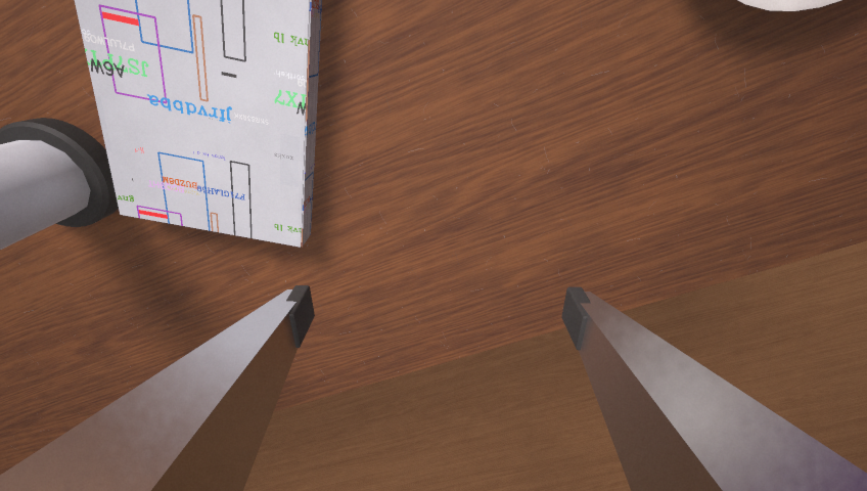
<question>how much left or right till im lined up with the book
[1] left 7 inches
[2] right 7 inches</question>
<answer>[1] left 7 inches</answer>
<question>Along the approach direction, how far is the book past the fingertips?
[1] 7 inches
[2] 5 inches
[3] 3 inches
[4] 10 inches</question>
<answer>[1] 7 inches</answer>
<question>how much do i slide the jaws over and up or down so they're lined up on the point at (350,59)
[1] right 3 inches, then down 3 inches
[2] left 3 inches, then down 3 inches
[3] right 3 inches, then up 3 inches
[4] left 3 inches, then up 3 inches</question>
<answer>[4] left 3 inches, then up 3 inches</answer>
